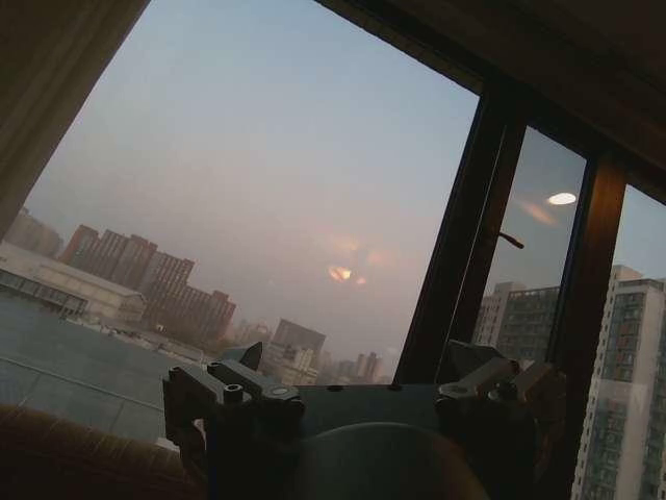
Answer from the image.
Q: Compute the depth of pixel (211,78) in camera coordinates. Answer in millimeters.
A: 870 mm
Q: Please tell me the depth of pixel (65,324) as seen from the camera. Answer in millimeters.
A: 763 mm
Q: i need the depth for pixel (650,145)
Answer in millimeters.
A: 1022 mm
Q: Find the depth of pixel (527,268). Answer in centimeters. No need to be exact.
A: 98 cm
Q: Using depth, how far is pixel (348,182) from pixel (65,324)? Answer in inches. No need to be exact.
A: 25 in
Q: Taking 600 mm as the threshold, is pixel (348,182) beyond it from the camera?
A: yes
